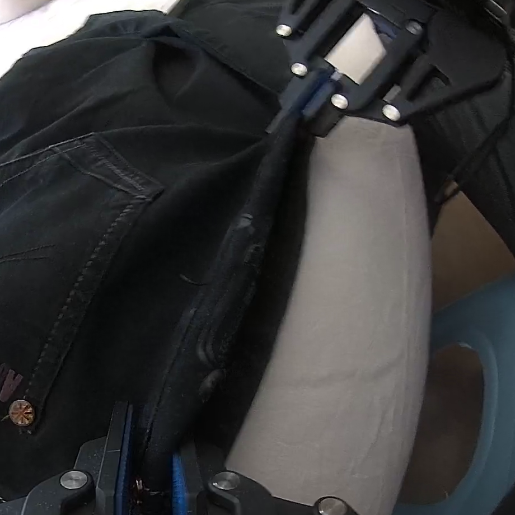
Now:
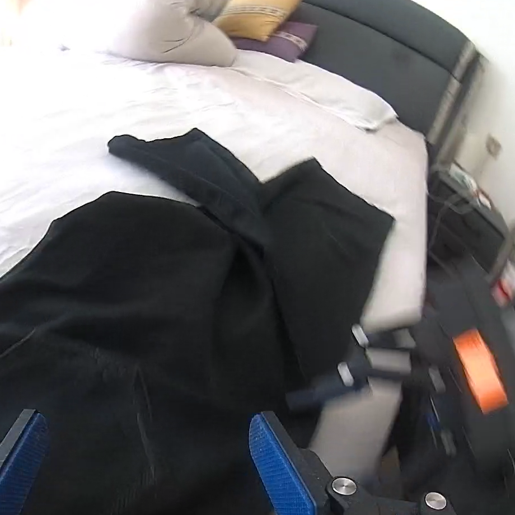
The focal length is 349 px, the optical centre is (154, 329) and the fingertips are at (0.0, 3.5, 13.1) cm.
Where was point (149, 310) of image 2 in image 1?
[91, 101]
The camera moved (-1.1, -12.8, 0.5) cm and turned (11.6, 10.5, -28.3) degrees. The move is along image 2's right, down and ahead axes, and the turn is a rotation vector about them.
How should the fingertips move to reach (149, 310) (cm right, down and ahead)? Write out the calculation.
Match in image 1: (91, 101)
Lens distortion: too large to triangulate
Depth by eye ~ 27.8 cm
Right of the camera = (x - centre x) * depth / focal length = (149 - 154) * 27.8 / 349 = -0.4 cm
Down from the camera = (y - centre y) * depth / focal length = (310 - 329) * 27.8 / 349 = -1.5 cm
Offset = (right, down, depth) - fingertips = (-0.4, -1.5, 27.8) - (0.0, 3.5, 13.1) = (-0.4, -5.0, 14.7) cm
Between the fingers? no
